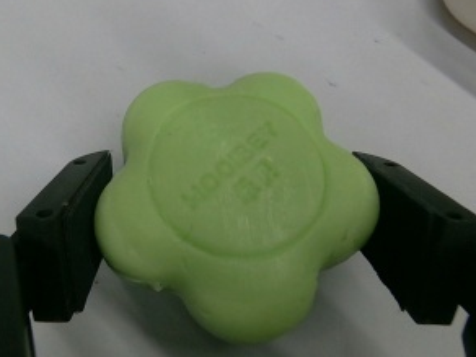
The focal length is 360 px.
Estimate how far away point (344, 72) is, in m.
0.129
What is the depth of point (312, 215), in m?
0.066
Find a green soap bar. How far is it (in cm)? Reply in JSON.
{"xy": [238, 204], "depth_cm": 6.6}
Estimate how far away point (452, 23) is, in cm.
13.8
